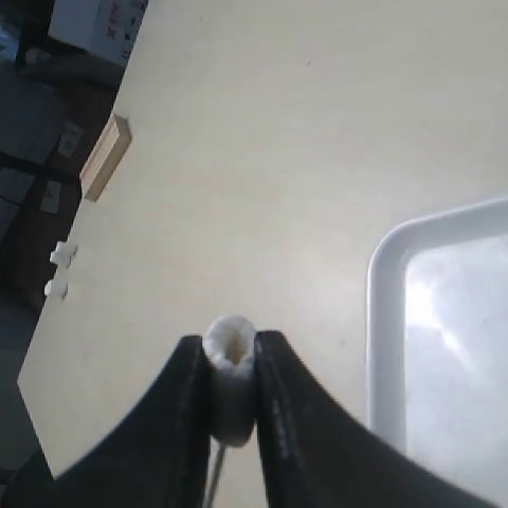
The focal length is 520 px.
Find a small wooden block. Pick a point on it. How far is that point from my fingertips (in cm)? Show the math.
Where the fingertips would meet: pixel (234, 378), depth ≈ 12.0 cm
Small wooden block: pixel (114, 140), depth ≈ 68.0 cm
Ahead = object depth − fingertip depth = 68.0 − 12.0 = 56.0 cm
Right of the fingertips ≈ -14.8 cm
Down from the fingertips ≈ -15.3 cm
Total distance = √(ahead² + right² + down²) = √(56.0² + (-14.8)² + (-15.3)²) = 59.9 cm
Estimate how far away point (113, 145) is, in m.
0.680
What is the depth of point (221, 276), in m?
0.433
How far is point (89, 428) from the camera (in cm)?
56.2
